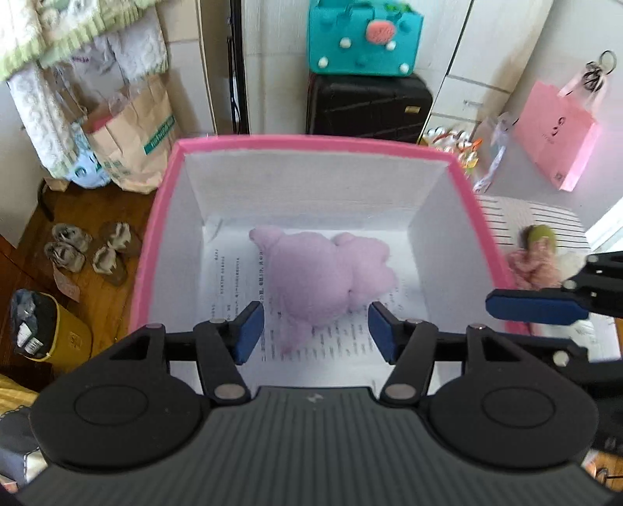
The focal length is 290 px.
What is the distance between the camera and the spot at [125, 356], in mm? 73
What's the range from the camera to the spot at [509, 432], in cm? 3.7
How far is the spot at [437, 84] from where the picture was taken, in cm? 89.4
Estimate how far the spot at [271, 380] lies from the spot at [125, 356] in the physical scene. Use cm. 14.9
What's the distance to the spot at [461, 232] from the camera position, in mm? 195
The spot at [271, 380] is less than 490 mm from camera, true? Yes
